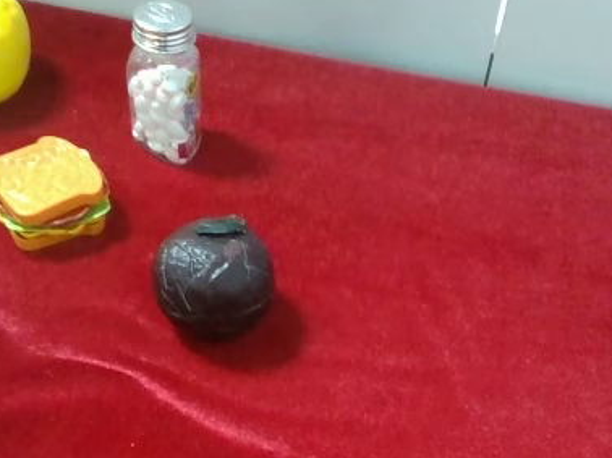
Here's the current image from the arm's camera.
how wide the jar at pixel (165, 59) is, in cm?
3.9
